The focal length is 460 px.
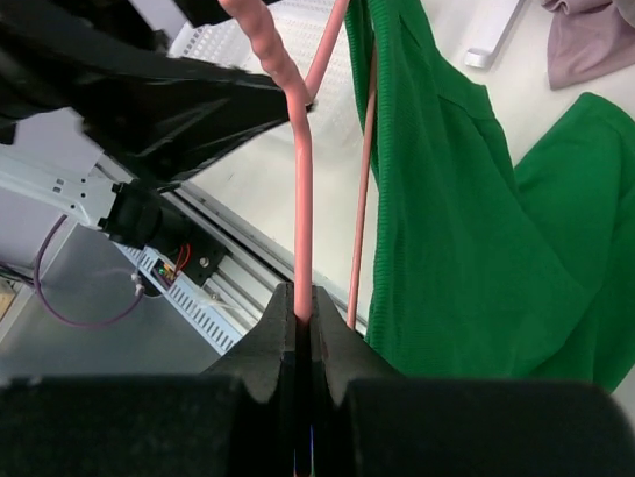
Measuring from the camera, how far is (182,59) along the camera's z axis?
18.2cm

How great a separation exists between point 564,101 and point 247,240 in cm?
43.6

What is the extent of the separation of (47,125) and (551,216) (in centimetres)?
80.4

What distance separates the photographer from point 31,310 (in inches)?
33.30

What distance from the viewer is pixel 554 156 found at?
1.565 ft

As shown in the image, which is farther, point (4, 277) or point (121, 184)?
point (4, 277)

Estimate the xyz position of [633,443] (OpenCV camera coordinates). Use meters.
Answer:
(0.022, 0.014, 0.032)

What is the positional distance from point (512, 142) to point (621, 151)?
0.109 meters

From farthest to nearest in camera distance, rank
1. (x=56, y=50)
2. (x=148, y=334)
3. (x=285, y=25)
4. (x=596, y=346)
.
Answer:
(x=285, y=25)
(x=148, y=334)
(x=596, y=346)
(x=56, y=50)

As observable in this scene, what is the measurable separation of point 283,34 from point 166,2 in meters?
0.262

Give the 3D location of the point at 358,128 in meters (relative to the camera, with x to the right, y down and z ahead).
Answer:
(0.056, -0.150, 0.621)

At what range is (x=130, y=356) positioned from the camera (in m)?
0.695

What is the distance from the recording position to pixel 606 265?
42.2 cm

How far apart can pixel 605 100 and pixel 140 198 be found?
56.0cm

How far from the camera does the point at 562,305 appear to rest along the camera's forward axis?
0.388m

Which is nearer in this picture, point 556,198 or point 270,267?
point 556,198

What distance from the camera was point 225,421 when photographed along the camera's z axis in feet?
0.112

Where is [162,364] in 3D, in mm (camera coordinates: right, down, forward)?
(-227, 184, 662)

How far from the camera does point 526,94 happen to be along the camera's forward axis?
530mm

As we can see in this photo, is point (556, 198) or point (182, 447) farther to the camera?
point (556, 198)

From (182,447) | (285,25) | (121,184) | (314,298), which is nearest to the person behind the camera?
(182,447)

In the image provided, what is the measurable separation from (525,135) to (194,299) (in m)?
0.479

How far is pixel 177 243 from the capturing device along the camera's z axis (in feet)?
2.247
